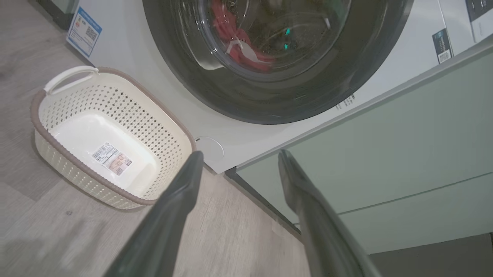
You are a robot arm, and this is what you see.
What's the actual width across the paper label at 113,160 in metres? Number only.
0.055
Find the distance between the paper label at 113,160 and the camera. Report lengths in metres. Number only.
0.501
